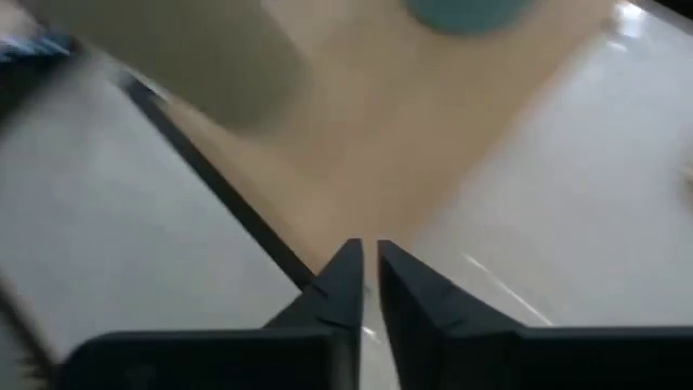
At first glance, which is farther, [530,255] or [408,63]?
[530,255]

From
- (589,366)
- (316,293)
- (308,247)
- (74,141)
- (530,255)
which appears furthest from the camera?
(74,141)

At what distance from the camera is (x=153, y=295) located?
0.378 meters

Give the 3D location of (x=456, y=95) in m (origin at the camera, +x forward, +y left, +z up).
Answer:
(0.230, -0.073, 0.066)

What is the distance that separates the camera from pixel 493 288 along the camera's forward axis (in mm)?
341

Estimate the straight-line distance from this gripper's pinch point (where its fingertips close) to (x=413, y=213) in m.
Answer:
0.115

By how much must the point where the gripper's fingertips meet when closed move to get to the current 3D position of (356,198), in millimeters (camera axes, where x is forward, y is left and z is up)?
(117, 3, 17)

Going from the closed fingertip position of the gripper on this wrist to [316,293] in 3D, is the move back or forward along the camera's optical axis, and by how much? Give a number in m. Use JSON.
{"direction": "back", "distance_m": 0.038}

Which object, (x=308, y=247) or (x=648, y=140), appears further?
(x=648, y=140)

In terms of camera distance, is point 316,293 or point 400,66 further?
point 400,66

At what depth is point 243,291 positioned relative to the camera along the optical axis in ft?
1.208

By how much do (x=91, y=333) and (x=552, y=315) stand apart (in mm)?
475

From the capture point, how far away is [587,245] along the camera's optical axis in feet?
1.112

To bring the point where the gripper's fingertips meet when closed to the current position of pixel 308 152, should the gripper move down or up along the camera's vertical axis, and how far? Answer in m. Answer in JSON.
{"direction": "up", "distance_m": 0.048}

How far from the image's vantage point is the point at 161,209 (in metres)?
0.400

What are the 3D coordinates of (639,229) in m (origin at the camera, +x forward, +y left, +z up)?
(0.337, -0.285, -0.032)

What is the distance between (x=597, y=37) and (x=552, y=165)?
156mm

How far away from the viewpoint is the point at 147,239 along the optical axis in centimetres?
39.3

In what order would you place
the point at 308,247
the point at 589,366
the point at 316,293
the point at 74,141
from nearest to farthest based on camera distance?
1. the point at 589,366
2. the point at 316,293
3. the point at 308,247
4. the point at 74,141

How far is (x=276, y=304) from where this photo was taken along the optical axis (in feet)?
1.185

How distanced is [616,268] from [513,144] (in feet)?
0.499

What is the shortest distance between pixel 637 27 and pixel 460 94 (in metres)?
0.314

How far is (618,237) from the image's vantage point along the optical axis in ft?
1.106

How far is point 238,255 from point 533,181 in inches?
12.52

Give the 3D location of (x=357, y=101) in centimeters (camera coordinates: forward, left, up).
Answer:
(23.7, -0.8, 6.4)

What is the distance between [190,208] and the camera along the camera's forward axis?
0.396 m

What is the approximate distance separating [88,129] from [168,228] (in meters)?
0.175
